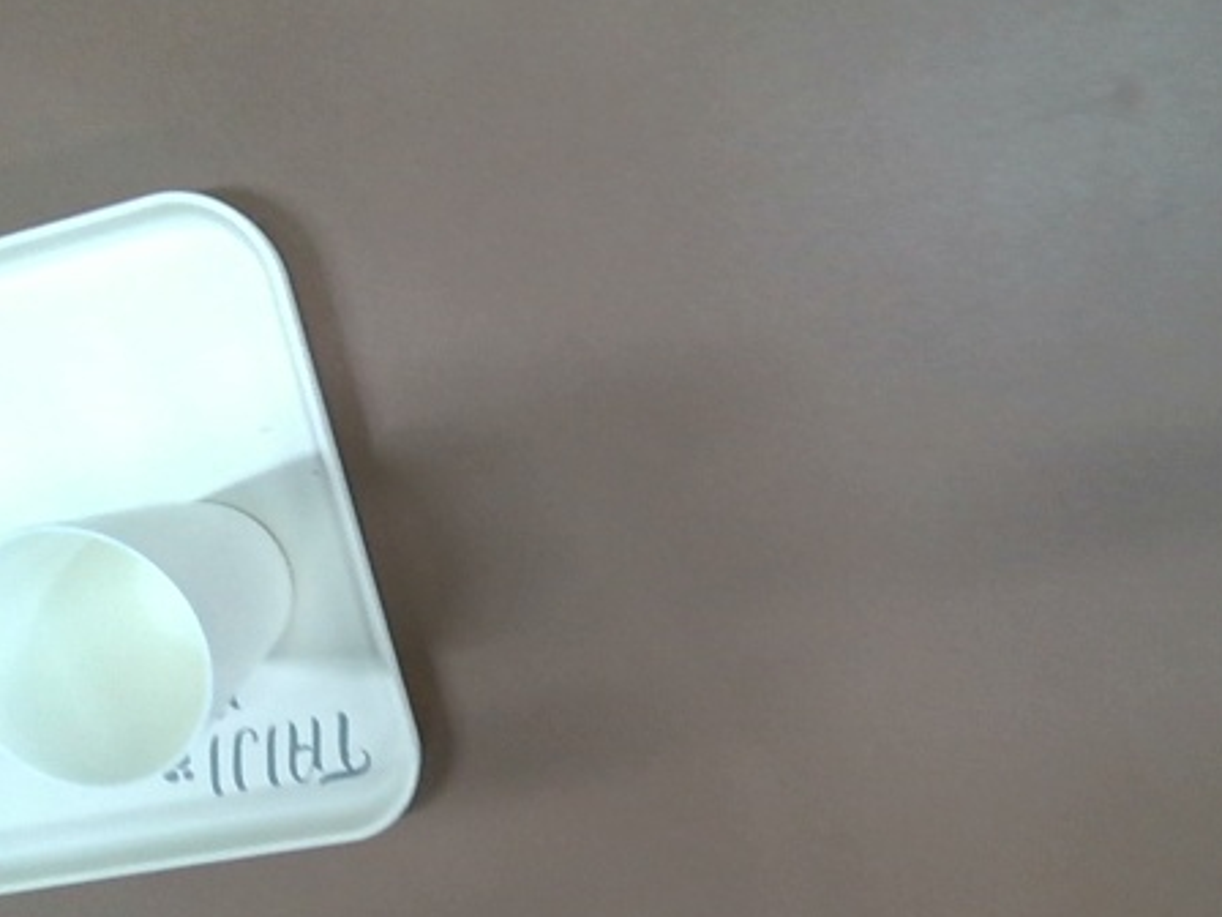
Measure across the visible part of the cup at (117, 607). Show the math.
Real size: about 7.3 cm
Endpoints: (102, 515), (147, 776)
Size in pixels = sqrt((147 - 102)^2 + (776 - 515)^2) = 265 px
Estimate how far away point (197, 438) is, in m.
0.347
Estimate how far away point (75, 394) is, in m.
0.347
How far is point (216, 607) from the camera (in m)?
0.297
